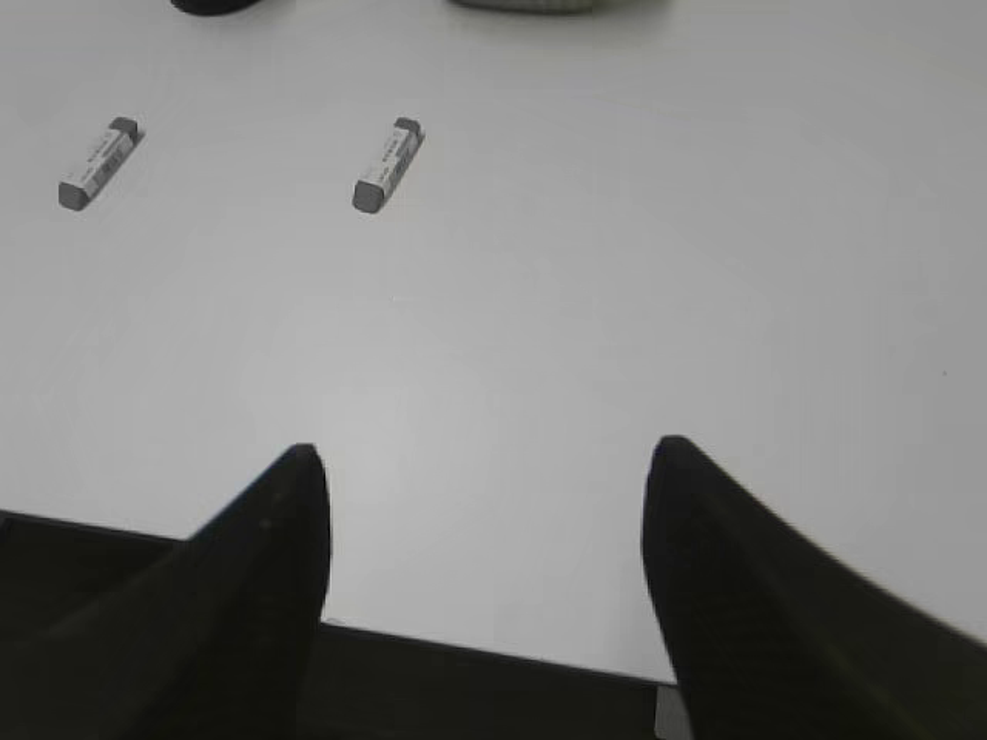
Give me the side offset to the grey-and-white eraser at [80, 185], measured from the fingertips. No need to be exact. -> 223 mm to the left.
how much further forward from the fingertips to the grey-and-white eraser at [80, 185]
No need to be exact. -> I'd say 334 mm.
